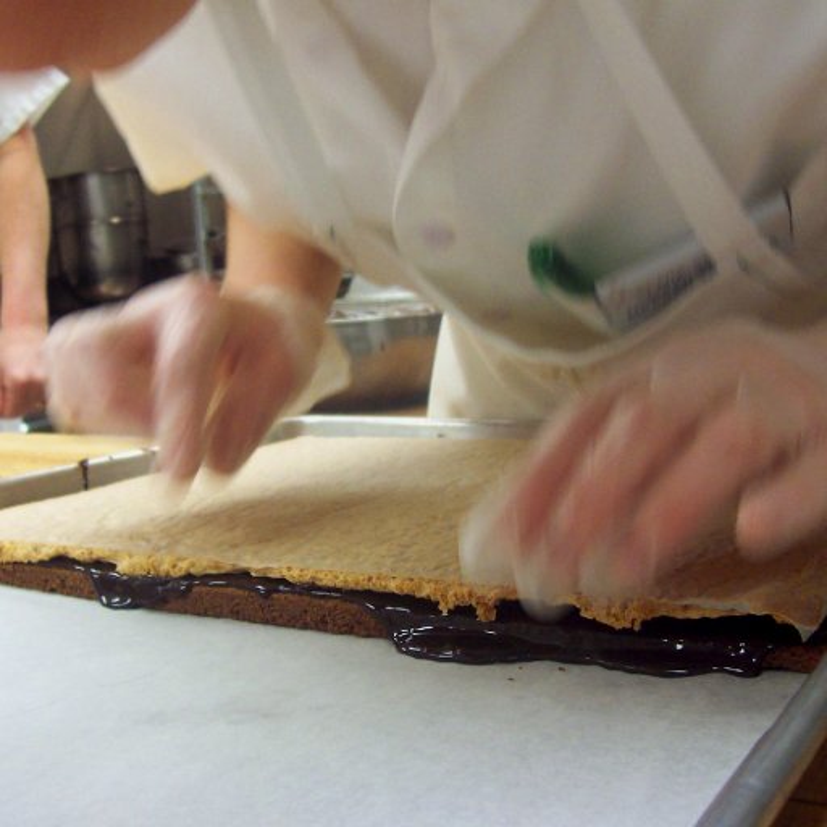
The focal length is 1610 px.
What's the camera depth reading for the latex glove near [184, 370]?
87.2cm.
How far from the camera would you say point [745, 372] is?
70.8cm.
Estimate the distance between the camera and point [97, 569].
86.9cm.
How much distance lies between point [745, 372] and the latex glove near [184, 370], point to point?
31.5cm.
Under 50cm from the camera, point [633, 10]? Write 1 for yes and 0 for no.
0
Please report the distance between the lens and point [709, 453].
69.4cm.
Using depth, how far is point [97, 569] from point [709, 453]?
35.2cm.
